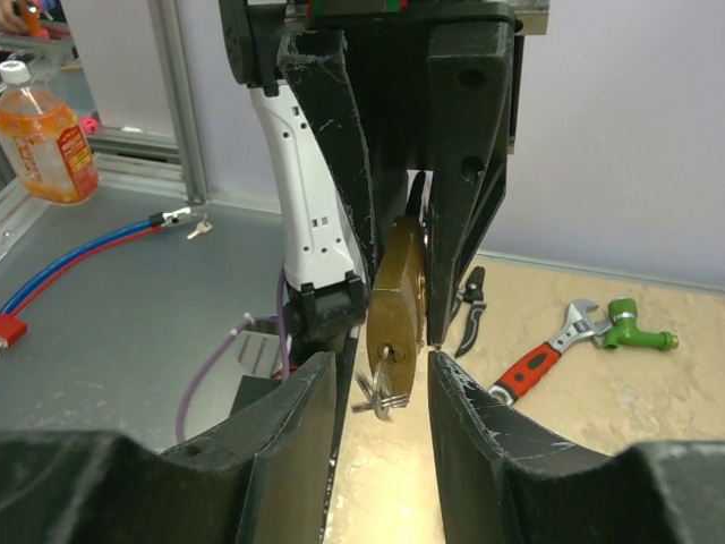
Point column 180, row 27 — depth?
Looks like 64.9 centimeters.
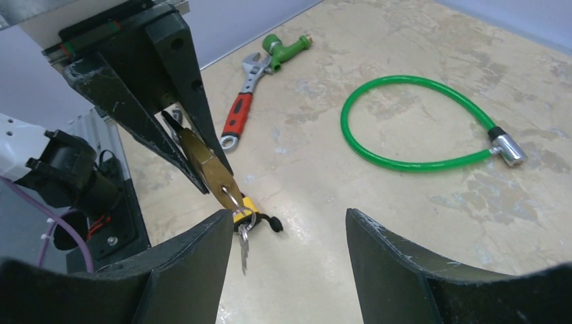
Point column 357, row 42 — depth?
Looks like 59.2 centimeters.
